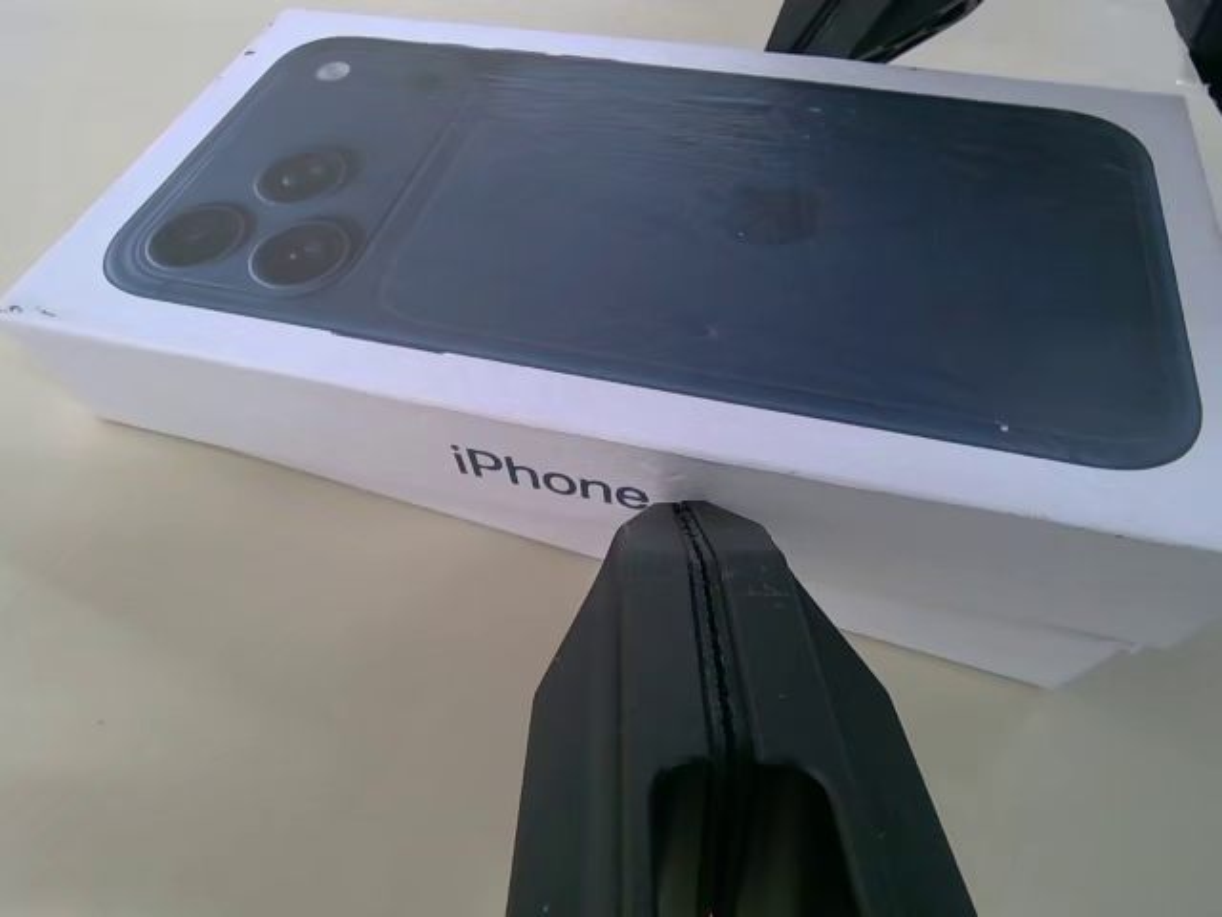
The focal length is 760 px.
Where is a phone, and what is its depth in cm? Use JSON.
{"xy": [923, 266], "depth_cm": 10.5}
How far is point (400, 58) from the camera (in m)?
0.146
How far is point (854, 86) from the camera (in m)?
0.131
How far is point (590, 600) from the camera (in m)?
0.076
